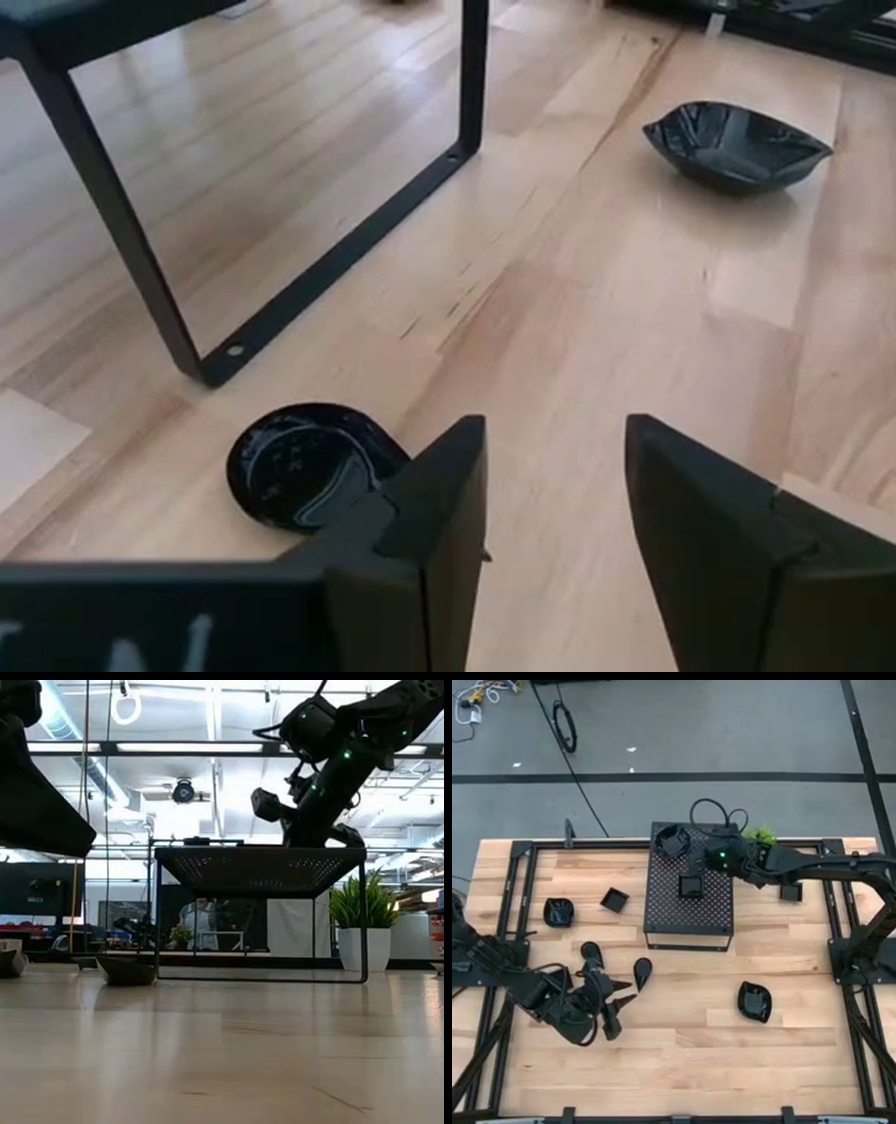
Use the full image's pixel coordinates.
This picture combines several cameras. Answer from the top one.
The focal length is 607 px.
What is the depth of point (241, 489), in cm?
19.6
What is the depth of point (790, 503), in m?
0.069
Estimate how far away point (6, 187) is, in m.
0.304
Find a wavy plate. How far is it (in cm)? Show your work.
Location: (737, 144)
Endpoints: (655, 120), (807, 176)
Size in pixels = √((807 − 655)² + (176 − 120)²) = 162 px
True size ≈ 9.4 cm
Distance = focal length × true size / size in pixels = 607 × 9.4 / 162 = 35.2 cm
